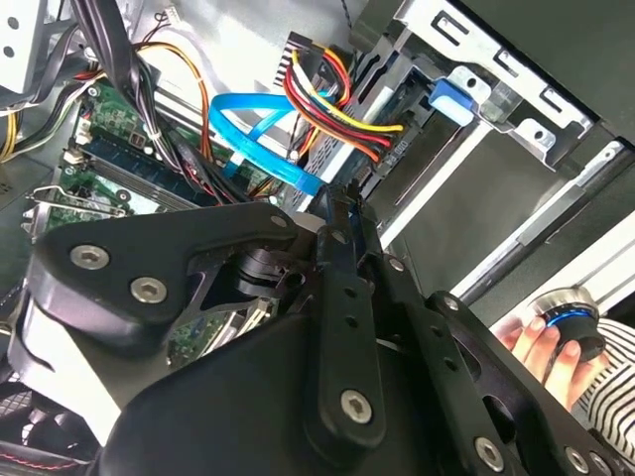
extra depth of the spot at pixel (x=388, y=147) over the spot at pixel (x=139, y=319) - 0.088m
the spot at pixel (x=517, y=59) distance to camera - 0.125m
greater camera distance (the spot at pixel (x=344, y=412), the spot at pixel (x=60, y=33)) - the spot at pixel (x=60, y=33)
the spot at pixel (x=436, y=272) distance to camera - 0.243m
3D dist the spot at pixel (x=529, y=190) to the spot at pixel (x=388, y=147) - 0.085m
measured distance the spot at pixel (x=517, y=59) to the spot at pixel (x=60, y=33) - 0.214m
